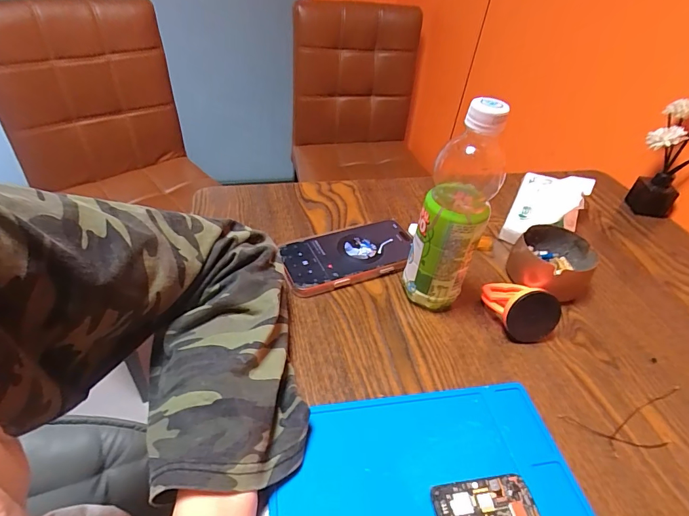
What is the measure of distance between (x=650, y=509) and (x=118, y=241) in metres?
0.433

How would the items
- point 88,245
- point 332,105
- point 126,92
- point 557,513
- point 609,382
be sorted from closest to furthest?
point 88,245 < point 557,513 < point 609,382 < point 126,92 < point 332,105

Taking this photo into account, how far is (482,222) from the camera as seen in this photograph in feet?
1.178

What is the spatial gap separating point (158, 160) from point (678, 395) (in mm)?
1228

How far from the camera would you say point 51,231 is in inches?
9.35

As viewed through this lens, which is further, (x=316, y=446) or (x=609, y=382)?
(x=609, y=382)

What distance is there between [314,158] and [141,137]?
53.1 cm

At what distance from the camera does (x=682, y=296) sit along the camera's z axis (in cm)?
49.2

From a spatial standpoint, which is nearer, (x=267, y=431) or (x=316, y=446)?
(x=267, y=431)

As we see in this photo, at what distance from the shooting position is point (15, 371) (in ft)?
0.764

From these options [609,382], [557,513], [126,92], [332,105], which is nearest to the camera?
[557,513]

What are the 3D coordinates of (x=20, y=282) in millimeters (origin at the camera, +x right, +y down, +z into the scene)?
(-183, 14, 226)

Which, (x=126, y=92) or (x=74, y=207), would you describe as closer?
(x=74, y=207)

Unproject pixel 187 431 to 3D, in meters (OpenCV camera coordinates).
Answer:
(-0.104, 0.115, 0.265)

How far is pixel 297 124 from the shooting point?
4.805 feet

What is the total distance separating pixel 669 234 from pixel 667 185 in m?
0.074

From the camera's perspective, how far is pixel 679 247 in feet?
1.877

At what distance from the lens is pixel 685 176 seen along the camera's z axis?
0.591 meters

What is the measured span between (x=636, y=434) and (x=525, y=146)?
1270 mm

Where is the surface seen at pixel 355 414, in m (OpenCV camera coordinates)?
(0.009, 0.129, 0.330)

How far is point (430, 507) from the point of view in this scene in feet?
0.922

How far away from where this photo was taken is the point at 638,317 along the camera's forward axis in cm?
45.5

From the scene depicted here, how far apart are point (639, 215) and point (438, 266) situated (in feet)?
1.485
